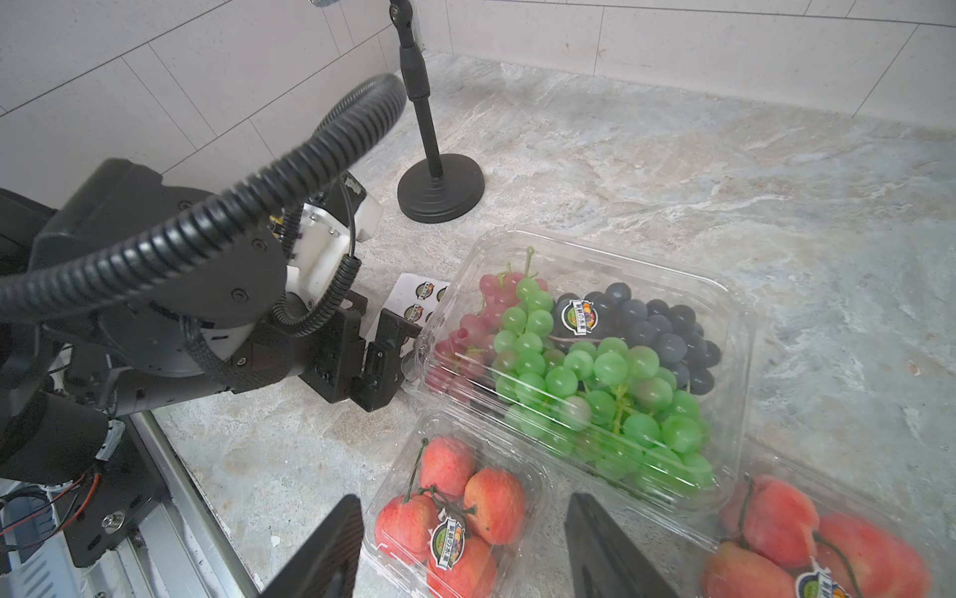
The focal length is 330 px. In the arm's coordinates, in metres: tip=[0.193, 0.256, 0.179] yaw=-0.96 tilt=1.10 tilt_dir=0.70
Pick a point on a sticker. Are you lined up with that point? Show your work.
Sticker: at (449, 532)
Spot straight below the gripper: (506, 549)
Error right in the image: about -0.034 m
Error up in the image: about 0.008 m
Image right, in the arm's axes = (cos(yaw), sin(yaw)) = (cos(-0.96), sin(-0.96)) = (0.574, -0.819)
Image up, in the arm's axes = (-sin(yaw), cos(yaw)) = (0.819, 0.574)
Move = error right * image right + error up * image up = -0.034 * (0.574, -0.819) + 0.008 * (0.819, 0.574) = (-0.013, 0.032) m
Goal = tip + move = (0.193, 0.256) + (-0.013, 0.032) = (0.180, 0.288) m
Length of the move = sqrt((-0.013)^2 + 0.032^2) = 0.035 m
Lined up (within 0.02 m)? 0.035 >= 0.02, so no
